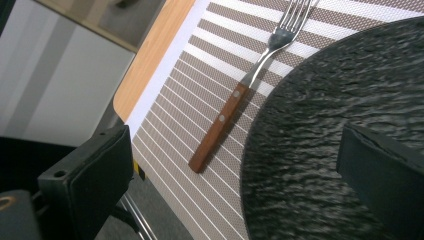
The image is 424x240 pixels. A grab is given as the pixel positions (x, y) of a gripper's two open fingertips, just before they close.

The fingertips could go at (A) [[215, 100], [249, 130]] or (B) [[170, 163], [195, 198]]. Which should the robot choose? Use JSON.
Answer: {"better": "A", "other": "misses"}

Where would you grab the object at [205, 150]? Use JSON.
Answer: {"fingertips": [[217, 108], [242, 126]]}

